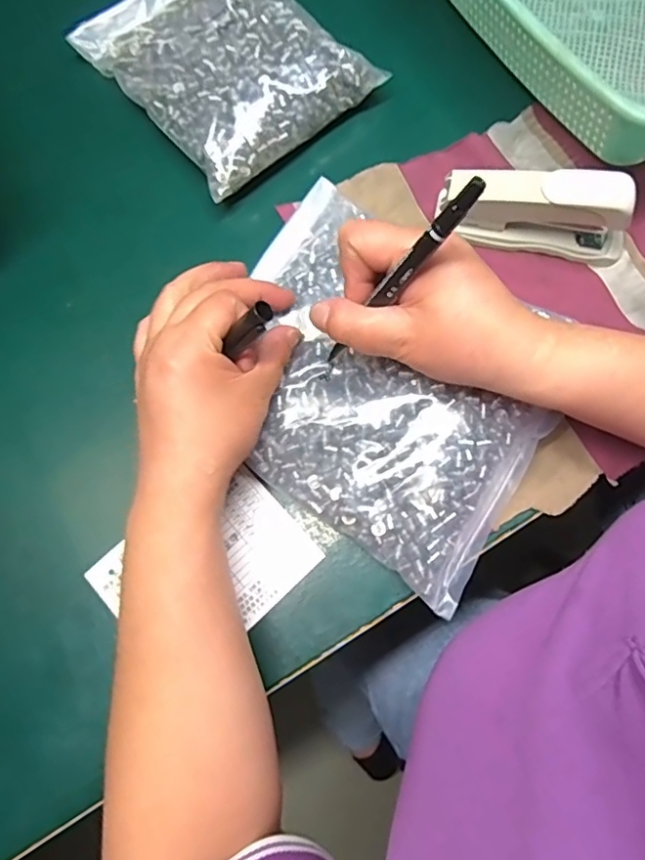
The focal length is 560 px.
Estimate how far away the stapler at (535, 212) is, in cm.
35.4
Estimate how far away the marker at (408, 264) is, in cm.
26.2
